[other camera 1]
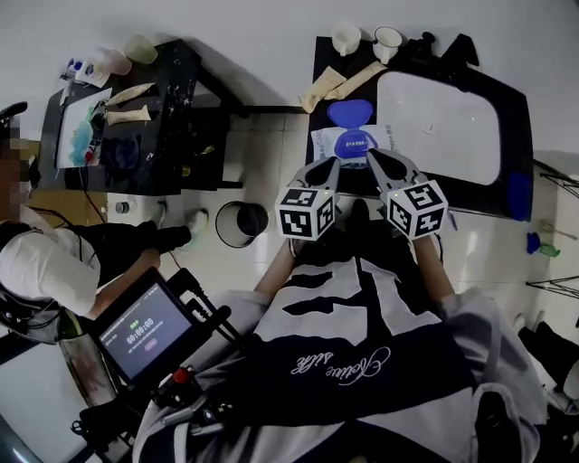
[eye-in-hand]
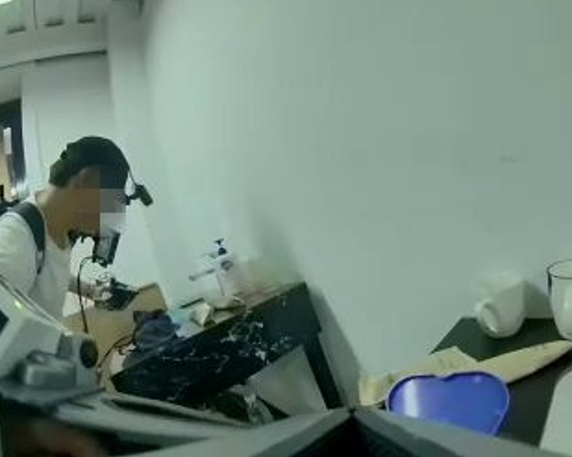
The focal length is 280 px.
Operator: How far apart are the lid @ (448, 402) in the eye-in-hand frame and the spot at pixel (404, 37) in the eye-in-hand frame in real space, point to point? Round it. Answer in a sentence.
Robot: The segment joining the lid @ (448, 402) in the eye-in-hand frame and the spot at pixel (404, 37) in the eye-in-hand frame has a length of 53 centimetres.
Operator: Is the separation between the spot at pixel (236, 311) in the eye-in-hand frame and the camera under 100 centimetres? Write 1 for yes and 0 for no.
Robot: 1
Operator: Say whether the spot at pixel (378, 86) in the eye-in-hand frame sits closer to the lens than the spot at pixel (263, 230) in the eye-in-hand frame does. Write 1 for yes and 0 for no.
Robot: 1
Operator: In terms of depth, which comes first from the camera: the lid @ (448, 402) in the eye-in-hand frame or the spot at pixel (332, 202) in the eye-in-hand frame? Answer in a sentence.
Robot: Looking at the lid @ (448, 402) in the eye-in-hand frame and the spot at pixel (332, 202) in the eye-in-hand frame, what sits nearer the lens is the lid @ (448, 402) in the eye-in-hand frame.
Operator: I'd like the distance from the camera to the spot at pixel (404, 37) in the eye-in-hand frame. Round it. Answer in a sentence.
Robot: The distance from the camera to the spot at pixel (404, 37) in the eye-in-hand frame is 41 centimetres.
